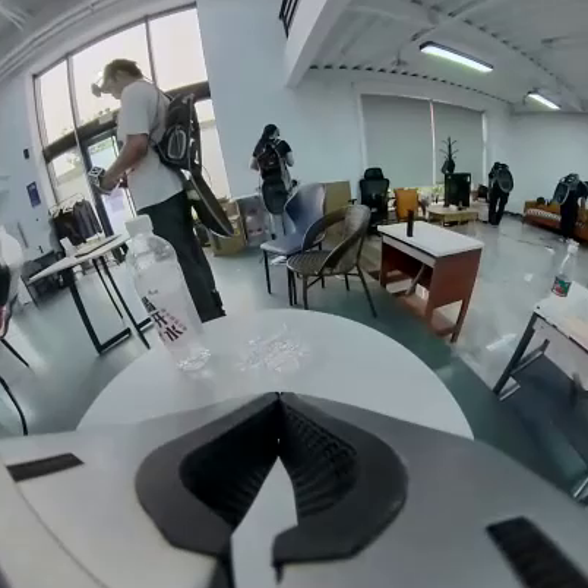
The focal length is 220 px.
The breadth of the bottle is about 5.8 centimeters.
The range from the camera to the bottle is 25.9 centimeters.
